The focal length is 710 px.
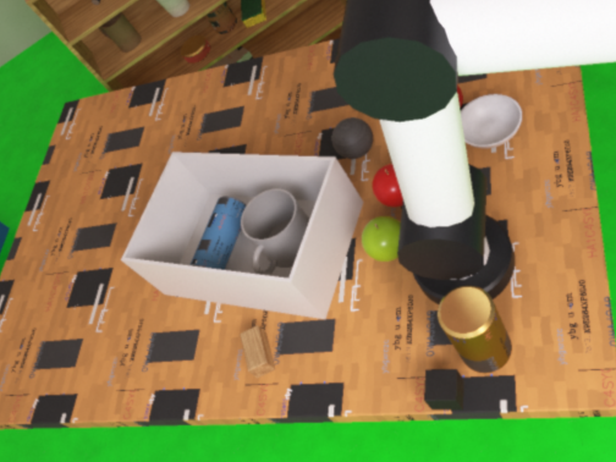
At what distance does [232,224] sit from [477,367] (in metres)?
0.46

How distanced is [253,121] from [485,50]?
76.9 cm

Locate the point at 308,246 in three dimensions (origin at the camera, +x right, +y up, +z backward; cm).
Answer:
(0.1, -2.1, -96.0)

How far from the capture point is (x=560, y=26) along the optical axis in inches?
21.36

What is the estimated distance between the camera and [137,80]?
214.1 cm

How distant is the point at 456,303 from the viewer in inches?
32.04

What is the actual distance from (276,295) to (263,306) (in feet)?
0.24

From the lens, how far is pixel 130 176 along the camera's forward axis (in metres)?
1.36

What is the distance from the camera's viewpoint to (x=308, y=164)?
1040mm

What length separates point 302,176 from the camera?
1079mm

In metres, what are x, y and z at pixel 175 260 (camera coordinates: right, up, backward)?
(-0.219, -0.049, -1.176)

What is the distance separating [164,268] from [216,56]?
1.15 meters

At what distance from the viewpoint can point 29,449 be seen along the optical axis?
1975 mm

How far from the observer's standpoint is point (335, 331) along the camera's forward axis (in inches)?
39.46

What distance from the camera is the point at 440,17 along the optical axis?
569 mm

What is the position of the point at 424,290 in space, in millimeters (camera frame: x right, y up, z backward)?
(156, -79, -943)

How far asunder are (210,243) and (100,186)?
38.3 centimetres
